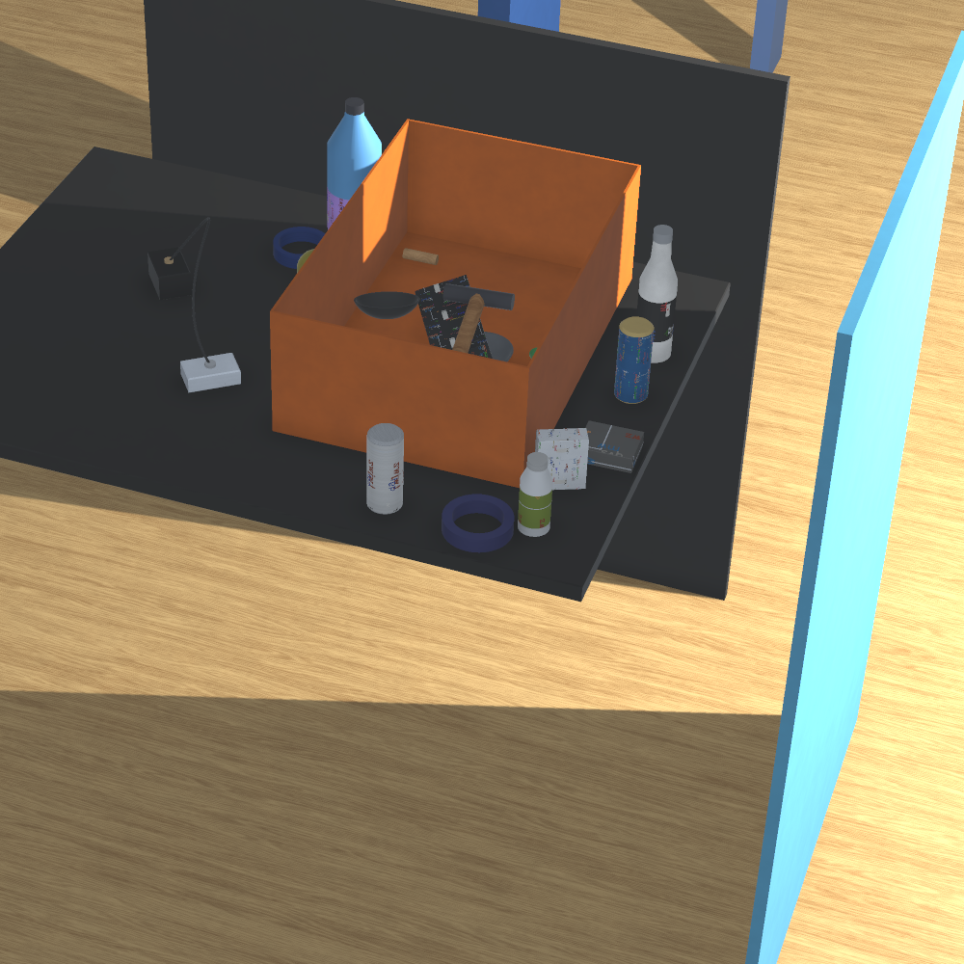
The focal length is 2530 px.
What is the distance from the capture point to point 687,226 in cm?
447.1

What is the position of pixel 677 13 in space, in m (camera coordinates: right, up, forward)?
(0.530, 1.271, 6.857)

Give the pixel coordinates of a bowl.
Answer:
[387,304]

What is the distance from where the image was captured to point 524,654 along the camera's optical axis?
15.783 ft

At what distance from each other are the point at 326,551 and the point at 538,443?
55.08 inches

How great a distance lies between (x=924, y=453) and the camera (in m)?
5.347

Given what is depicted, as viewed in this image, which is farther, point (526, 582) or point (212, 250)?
point (212, 250)

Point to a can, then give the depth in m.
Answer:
[633,360], 3.874 m

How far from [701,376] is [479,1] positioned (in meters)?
0.974

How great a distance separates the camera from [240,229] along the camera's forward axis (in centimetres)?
428.5

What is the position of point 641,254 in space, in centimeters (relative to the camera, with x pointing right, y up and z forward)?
(28.7, 40.8, 453.9)

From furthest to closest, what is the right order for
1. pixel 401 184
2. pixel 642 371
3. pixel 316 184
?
pixel 316 184
pixel 401 184
pixel 642 371

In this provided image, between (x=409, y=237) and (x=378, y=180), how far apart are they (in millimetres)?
225

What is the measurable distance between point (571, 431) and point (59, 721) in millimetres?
1381

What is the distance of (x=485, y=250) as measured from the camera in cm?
425.5

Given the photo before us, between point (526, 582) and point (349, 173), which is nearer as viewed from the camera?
point (526, 582)

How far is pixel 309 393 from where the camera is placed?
148.79 inches

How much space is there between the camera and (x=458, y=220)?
4.244m

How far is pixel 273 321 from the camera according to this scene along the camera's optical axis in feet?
12.203
